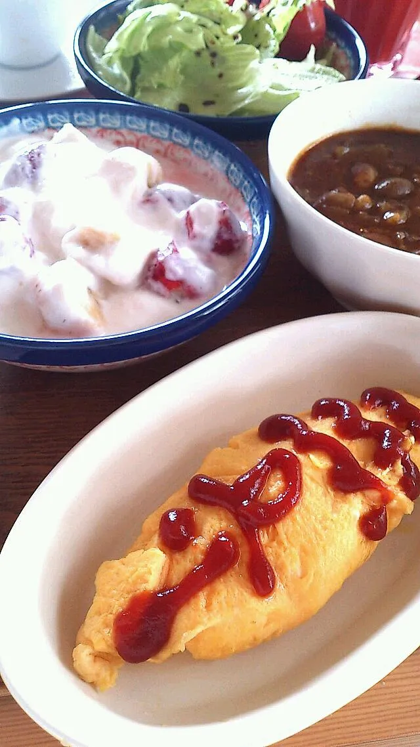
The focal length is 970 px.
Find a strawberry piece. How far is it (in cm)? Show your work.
Position in the image: (168, 274)
Opposite edges: (156, 249), (181, 298)
Size in the image = sqrt((181 - 156)**2 + (298 - 249)**2) = 55 px
True size ~ 2.2 cm
Depth = focal length * true size / size in the image = 970 * 2.2 / 55 = 38.8 cm
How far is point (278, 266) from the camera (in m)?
0.45
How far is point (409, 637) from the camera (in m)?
0.31
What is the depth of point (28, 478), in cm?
37.3
